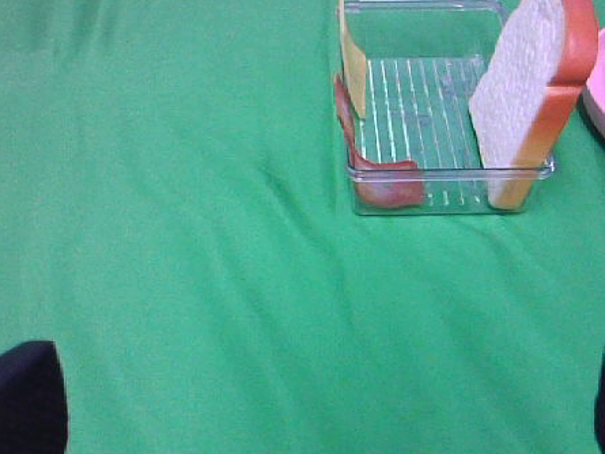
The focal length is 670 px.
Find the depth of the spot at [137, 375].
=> 38.7 centimeters
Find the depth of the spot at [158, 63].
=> 55.8 centimeters
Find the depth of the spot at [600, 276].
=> 42.4 centimeters
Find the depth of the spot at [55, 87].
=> 53.9 centimeters
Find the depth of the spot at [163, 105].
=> 52.6 centimeters
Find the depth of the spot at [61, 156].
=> 49.3 centimeters
